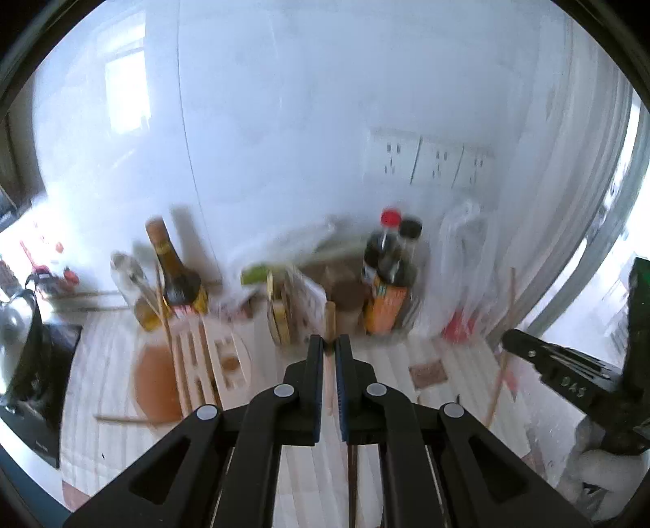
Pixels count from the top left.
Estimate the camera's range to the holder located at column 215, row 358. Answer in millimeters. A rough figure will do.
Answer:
219mm
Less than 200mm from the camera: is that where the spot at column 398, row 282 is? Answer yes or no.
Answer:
No
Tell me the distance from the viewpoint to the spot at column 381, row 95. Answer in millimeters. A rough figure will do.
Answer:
271mm
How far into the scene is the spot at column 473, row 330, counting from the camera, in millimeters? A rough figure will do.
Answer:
441mm
